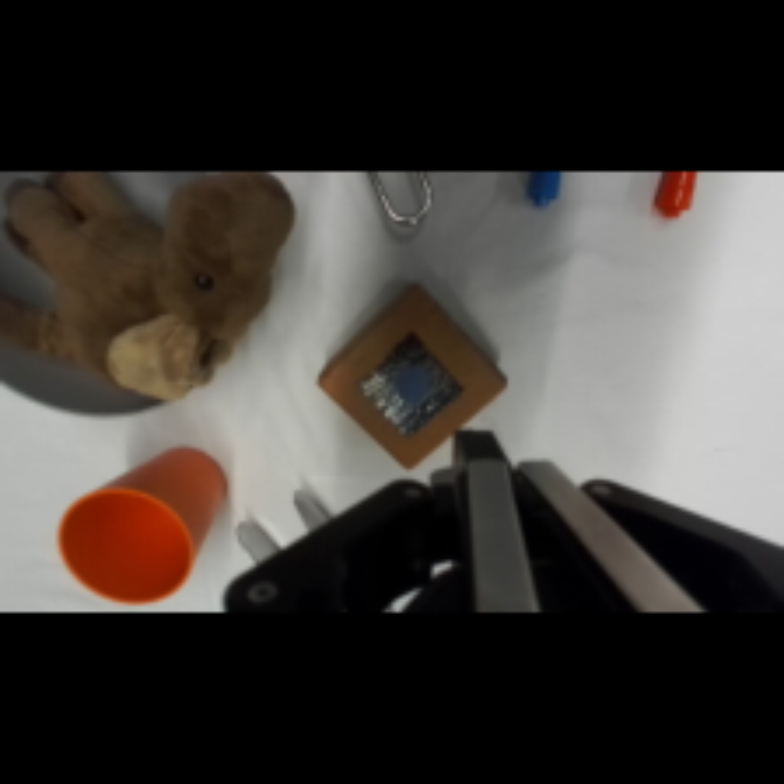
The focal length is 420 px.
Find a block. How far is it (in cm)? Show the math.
Pixel: (414, 376)
Opposite edges: (361, 426), (462, 333)
Size in the image = √((462 − 361)² + (426 − 333)²) = 137 px
Real size ≈ 8.8 cm
Depth = focal length × real size / size in the image = 420 × 8.8 / 137 = 27.0 cm
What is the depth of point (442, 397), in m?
0.273
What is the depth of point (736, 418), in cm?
31.7
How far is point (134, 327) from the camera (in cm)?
19.2
